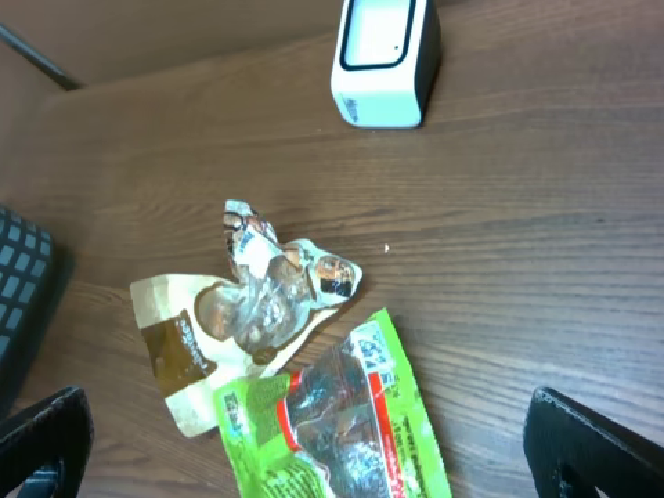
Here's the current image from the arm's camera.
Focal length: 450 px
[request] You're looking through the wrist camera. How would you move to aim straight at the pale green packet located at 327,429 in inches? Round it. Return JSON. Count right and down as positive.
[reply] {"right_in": 1, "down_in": 7}
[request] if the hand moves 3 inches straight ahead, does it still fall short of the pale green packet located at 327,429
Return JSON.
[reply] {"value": true}
